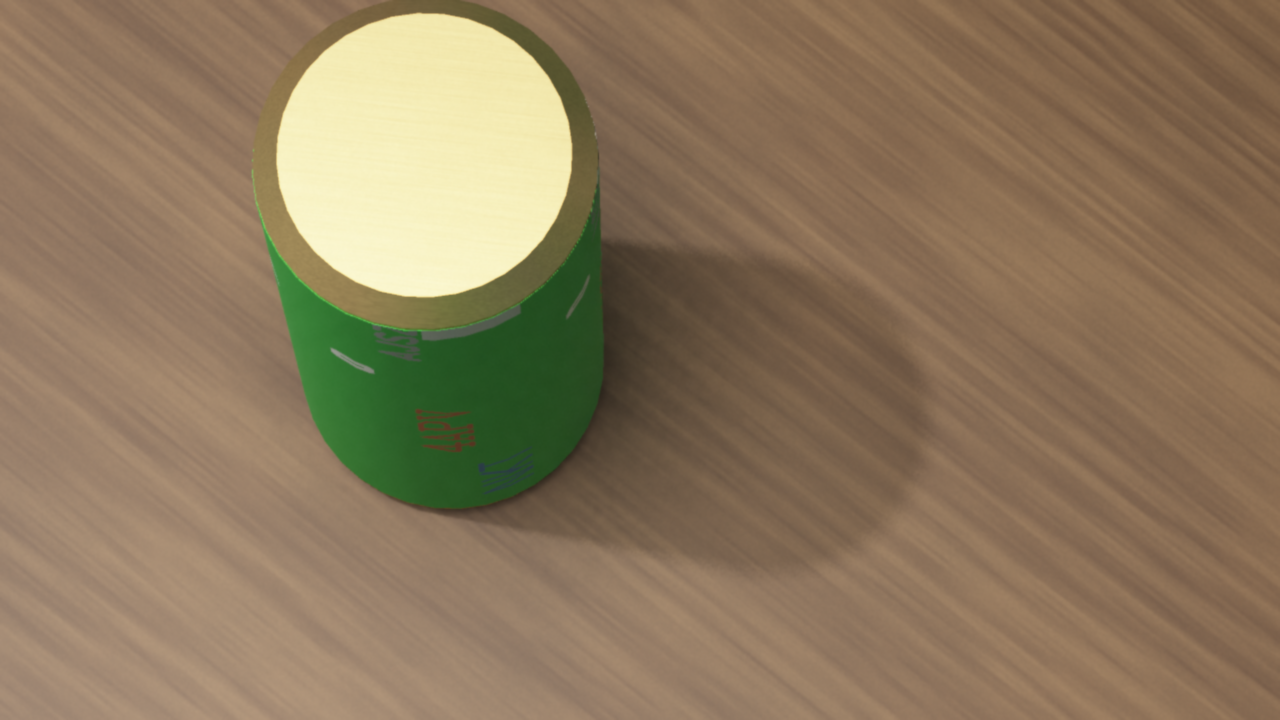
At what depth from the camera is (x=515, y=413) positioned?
0.872 metres

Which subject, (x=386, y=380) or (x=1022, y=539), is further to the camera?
(x=1022, y=539)

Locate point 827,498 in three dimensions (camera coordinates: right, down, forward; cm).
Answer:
(3.3, 2.4, 93.3)

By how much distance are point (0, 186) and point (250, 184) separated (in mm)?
45

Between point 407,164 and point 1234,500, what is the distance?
19.5cm

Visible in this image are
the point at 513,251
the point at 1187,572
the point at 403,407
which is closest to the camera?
the point at 513,251

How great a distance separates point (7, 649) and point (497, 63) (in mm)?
173

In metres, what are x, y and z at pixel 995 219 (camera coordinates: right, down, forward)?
(0.063, -0.025, 0.945)

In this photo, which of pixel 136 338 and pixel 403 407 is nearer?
pixel 403 407

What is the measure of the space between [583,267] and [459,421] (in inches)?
1.89

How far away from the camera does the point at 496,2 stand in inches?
37.59

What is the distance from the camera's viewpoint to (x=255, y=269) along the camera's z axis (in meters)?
0.943

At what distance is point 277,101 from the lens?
81.2 centimetres

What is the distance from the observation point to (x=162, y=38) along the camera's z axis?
0.953 metres

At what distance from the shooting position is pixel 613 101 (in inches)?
37.41

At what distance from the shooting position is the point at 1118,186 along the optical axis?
0.946 metres

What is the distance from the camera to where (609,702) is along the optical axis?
0.924 m
